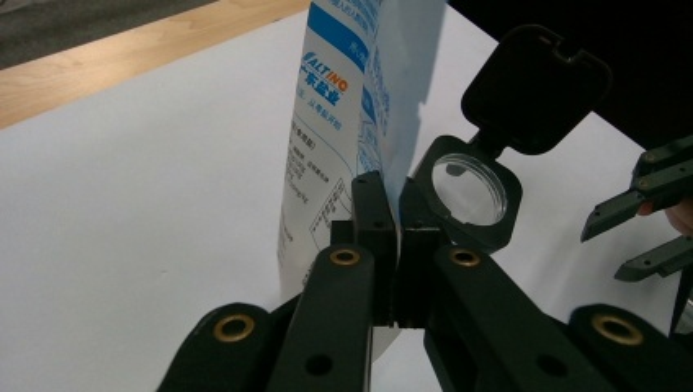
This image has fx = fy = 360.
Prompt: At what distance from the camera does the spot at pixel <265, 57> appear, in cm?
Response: 36.6cm

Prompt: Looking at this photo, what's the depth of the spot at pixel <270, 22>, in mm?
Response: 413mm

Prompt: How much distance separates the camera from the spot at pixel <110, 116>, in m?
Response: 0.285m

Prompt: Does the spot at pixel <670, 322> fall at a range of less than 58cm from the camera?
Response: Yes

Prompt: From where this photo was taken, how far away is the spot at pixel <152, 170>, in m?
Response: 0.272m

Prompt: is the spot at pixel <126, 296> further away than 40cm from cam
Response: No

